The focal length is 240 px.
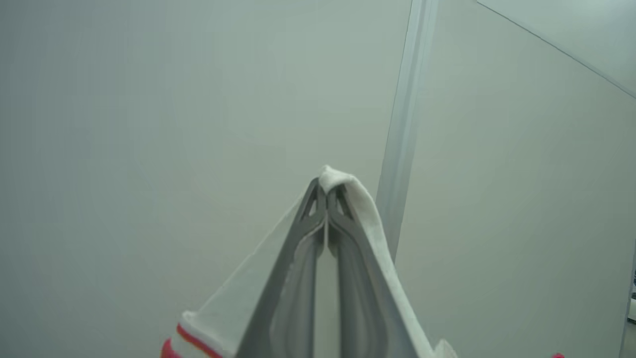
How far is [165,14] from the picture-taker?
1.116 ft

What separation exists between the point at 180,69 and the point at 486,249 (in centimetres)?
73.8

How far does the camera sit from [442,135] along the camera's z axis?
20.85 inches

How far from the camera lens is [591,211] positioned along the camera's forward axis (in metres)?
0.70

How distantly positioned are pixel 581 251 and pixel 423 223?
0.60m

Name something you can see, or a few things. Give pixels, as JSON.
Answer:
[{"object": "garment", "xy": [365, 214]}]

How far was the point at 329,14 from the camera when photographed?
44.0cm

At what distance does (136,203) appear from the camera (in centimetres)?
31.5

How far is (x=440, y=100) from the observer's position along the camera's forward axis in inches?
20.64

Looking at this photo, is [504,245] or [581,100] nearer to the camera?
[504,245]

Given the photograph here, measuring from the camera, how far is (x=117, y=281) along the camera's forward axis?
306 millimetres

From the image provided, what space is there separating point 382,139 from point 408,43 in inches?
8.37

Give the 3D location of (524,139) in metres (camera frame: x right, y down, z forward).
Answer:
(0.525, -0.082, 0.604)

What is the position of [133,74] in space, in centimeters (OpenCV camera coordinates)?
(-25.4, -13.3, 32.4)

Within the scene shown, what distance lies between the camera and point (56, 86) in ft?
0.96

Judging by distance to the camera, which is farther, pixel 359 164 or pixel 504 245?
pixel 504 245

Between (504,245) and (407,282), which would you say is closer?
(407,282)

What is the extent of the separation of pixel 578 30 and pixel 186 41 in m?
1.02
